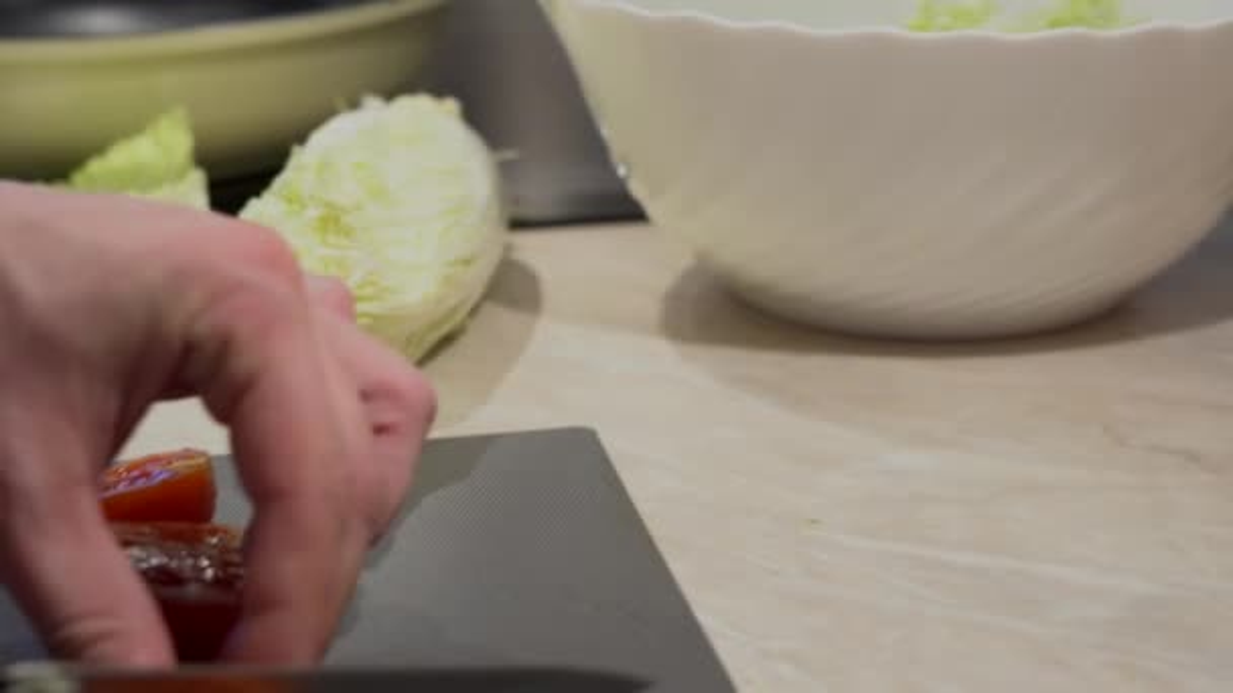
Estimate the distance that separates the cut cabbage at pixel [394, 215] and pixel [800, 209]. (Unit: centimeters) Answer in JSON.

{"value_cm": 14.4}

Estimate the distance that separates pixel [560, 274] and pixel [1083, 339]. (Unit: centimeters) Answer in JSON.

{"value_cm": 21.4}

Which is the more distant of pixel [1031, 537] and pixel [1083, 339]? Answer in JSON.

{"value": "pixel [1083, 339]"}

